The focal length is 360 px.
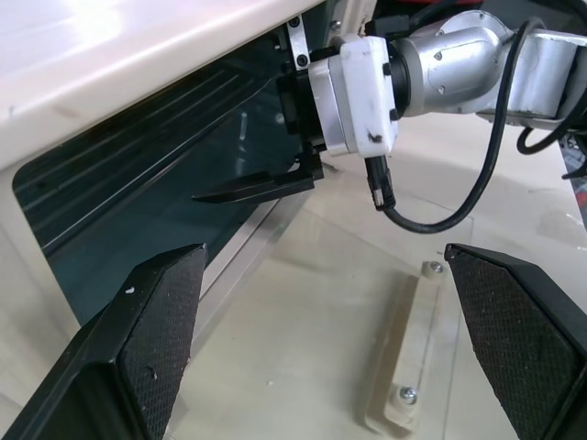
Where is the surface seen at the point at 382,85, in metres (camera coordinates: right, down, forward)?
(0.037, -0.057, 0.150)

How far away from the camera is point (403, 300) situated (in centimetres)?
27.3

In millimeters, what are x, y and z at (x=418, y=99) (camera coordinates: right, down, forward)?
(74, -72, 212)

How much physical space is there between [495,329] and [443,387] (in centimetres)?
18.0

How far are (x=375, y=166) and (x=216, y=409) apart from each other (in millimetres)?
158

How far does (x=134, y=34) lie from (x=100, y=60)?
0.015 meters

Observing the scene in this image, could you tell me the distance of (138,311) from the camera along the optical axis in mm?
66

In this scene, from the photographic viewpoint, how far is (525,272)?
2.97 inches

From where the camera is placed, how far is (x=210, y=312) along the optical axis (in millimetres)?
235

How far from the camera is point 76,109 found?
0.256 ft

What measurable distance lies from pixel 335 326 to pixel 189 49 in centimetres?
20.0

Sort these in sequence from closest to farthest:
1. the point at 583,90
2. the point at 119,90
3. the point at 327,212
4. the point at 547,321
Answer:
the point at 547,321 < the point at 119,90 < the point at 583,90 < the point at 327,212

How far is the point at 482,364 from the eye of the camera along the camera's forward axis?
0.276 ft

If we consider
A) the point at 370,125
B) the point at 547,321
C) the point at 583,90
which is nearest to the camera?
the point at 547,321

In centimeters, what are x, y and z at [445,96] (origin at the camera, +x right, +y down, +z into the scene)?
(9.1, -7.5, 21.4)

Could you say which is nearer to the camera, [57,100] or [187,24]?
[57,100]

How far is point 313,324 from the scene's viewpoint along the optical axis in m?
0.247

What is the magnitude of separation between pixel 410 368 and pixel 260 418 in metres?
0.100

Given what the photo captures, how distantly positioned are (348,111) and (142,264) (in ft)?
0.370

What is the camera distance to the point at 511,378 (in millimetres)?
73

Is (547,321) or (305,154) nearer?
(547,321)

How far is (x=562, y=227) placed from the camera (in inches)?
14.89

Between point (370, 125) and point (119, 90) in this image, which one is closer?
point (119, 90)
